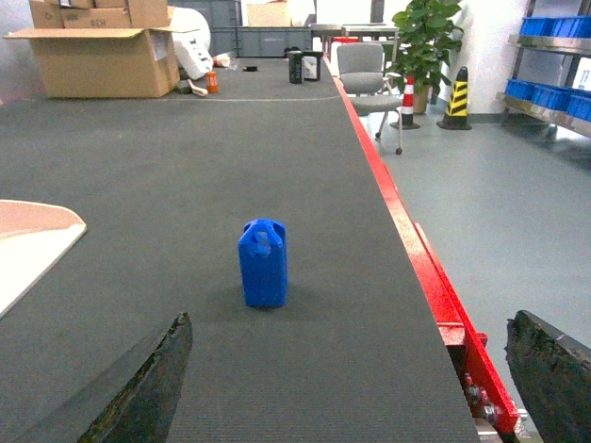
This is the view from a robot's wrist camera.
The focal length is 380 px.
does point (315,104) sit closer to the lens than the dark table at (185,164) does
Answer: Nope.
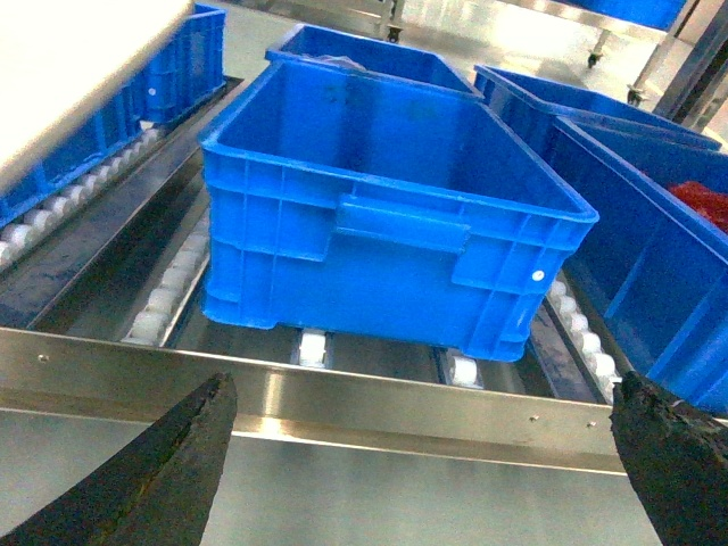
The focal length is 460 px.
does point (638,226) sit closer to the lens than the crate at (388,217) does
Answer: Nope.
